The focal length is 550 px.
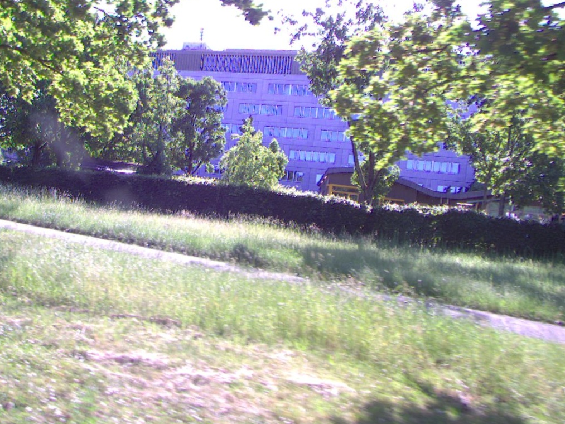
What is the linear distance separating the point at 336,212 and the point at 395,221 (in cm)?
295

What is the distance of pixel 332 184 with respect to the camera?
47198 millimetres

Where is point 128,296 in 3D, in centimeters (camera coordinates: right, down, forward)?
(-189, 100, 657)

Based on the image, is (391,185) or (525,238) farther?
(391,185)

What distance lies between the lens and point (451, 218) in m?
29.1

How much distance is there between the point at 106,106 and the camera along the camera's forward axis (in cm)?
1111

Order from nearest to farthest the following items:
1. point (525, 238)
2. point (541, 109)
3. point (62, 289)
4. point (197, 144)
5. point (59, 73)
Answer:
point (62, 289) → point (541, 109) → point (59, 73) → point (525, 238) → point (197, 144)

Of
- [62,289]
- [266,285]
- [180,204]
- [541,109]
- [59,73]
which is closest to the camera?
[62,289]

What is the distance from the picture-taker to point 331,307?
7.18 m

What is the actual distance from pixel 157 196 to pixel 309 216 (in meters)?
8.76

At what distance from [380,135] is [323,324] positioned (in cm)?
329

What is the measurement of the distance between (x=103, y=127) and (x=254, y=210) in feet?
59.3

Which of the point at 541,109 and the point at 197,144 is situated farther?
the point at 197,144

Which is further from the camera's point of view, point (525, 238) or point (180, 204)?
point (180, 204)

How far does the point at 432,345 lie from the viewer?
6.47m

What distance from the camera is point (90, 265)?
7095 mm

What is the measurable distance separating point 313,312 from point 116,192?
26.9 metres

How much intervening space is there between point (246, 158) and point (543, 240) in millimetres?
16025

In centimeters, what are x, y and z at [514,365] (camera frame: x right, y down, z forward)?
(237, 154, 627)

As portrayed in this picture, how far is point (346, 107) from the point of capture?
27.6ft

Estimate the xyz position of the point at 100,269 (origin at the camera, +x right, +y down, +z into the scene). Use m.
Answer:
(-2.45, 0.75, 7.12)

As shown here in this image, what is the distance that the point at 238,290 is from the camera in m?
6.87

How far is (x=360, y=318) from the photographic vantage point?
641cm
